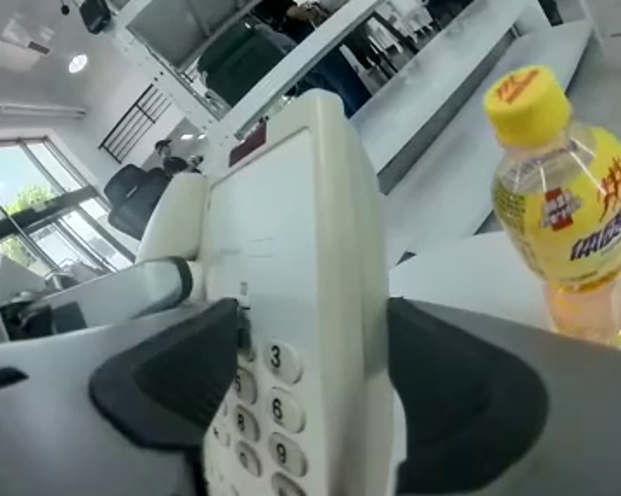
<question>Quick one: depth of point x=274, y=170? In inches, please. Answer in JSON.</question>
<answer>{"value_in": 4.5}</answer>
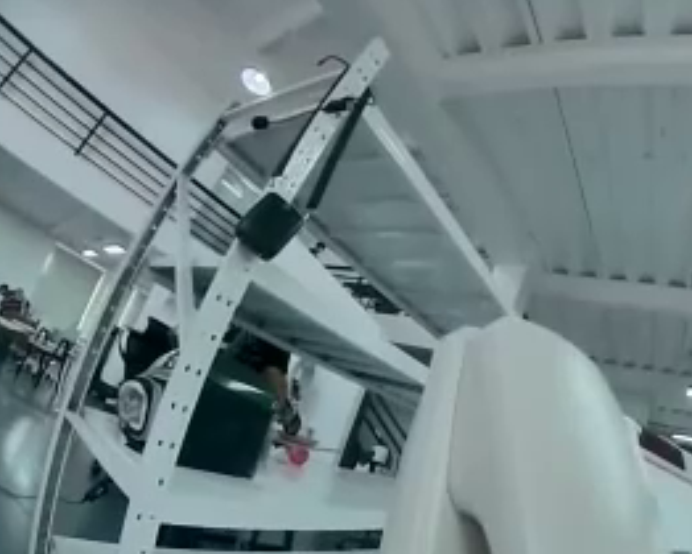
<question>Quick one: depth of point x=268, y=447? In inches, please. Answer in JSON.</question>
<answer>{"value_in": 38.8}</answer>
